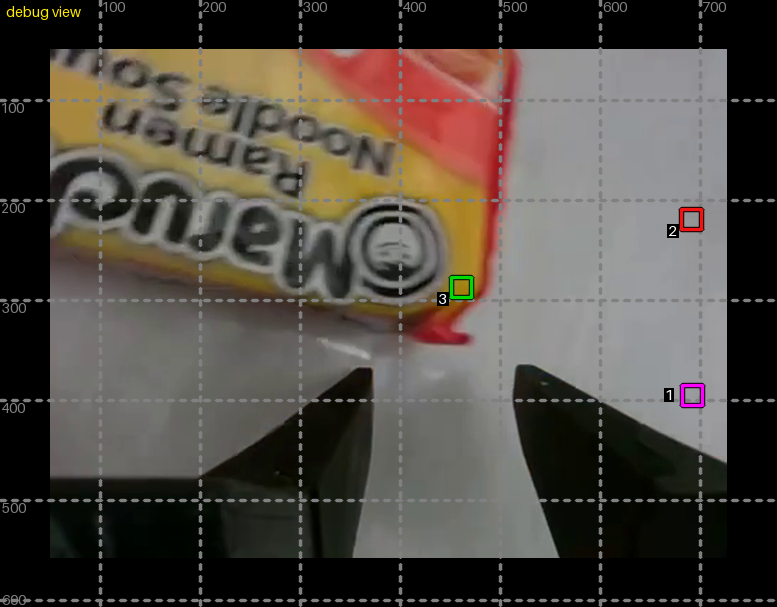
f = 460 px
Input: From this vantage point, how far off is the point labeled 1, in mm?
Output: 140 millimeters.
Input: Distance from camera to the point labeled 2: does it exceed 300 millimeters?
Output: No.
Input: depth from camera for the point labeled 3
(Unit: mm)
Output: 97 millimeters.
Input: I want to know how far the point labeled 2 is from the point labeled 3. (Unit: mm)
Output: 108 millimeters.
